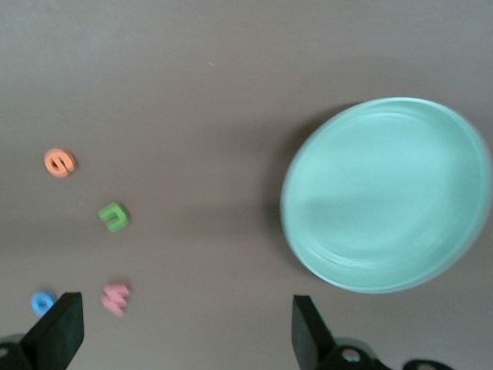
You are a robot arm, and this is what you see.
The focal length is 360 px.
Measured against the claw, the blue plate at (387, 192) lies right.
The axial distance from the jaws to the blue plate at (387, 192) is 19.7 centimetres.
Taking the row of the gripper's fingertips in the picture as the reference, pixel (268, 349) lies below it.
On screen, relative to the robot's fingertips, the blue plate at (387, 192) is higher.
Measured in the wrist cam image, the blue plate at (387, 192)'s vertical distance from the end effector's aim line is 1.7 centimetres up.
